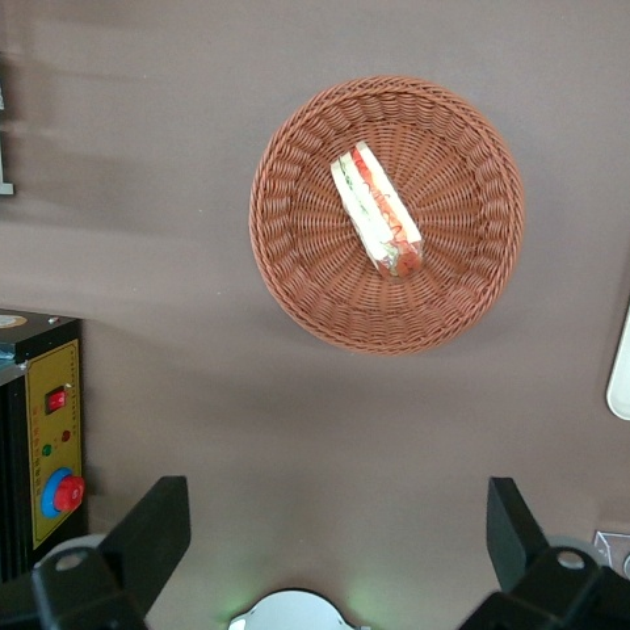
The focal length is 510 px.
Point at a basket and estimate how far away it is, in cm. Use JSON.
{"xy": [310, 236], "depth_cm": 59.2}
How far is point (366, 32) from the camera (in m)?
0.55
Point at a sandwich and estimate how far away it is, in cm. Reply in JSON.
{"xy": [378, 211], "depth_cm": 49.4}
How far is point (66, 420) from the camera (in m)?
0.61
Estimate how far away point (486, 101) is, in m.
0.56
